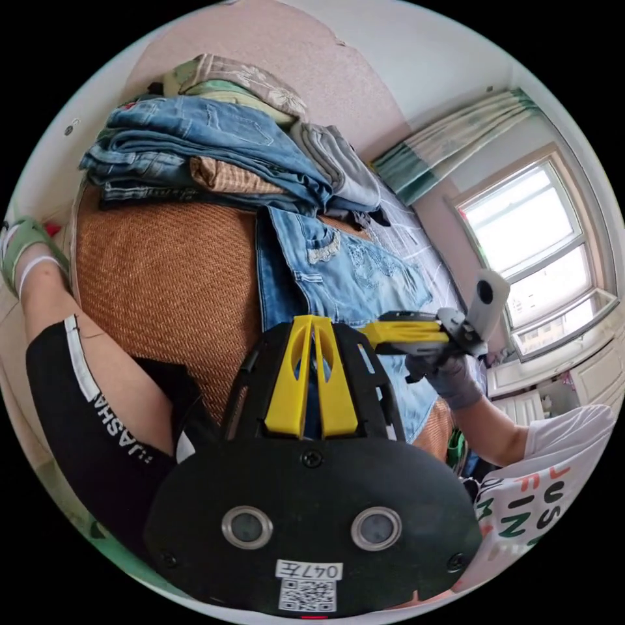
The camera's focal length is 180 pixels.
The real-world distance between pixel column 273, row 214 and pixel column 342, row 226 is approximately 40 centimeters.
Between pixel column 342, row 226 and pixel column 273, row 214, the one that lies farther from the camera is pixel column 342, row 226.
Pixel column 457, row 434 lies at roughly 83 centimeters from the camera.
